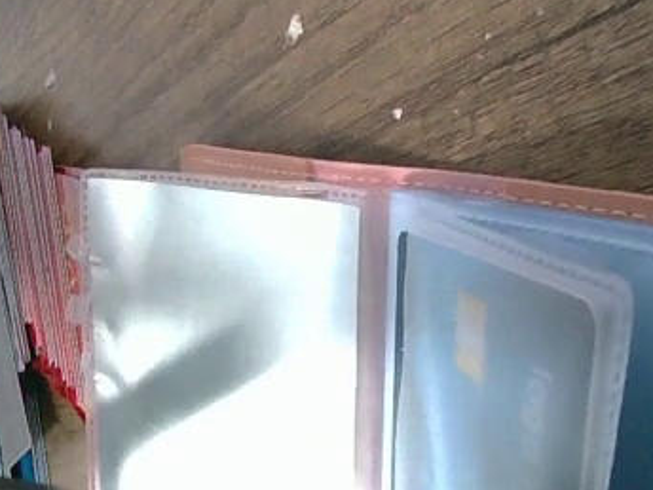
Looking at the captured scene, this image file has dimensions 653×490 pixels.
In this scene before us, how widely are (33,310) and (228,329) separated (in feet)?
0.54

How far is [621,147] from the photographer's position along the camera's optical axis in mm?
102

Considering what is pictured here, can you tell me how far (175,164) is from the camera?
0.667ft

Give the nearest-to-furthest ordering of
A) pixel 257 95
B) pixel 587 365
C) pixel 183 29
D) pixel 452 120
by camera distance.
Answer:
pixel 587 365, pixel 452 120, pixel 257 95, pixel 183 29

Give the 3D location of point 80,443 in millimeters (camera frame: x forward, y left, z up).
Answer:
(282, 94, -76)

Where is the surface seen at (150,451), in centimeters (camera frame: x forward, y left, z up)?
(15.8, 3.8, -4.4)

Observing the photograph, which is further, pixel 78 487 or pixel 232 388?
pixel 78 487

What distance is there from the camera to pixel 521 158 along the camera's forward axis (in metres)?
0.12

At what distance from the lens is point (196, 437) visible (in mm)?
152

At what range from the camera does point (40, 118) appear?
0.913 ft

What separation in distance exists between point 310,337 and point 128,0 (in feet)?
0.41

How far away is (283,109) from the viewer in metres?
0.16

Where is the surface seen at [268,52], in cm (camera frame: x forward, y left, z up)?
(16.5, 1.2, 4.1)

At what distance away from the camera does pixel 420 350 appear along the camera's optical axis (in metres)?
0.12

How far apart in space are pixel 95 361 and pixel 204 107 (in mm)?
68

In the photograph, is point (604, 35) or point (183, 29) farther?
point (183, 29)

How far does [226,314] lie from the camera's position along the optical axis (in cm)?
14.4

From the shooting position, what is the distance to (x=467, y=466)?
100mm

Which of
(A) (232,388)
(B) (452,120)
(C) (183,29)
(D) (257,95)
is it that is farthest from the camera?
(C) (183,29)

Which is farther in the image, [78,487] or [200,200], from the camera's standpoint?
[78,487]

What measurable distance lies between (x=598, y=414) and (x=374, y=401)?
64mm

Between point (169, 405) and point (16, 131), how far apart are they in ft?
0.53
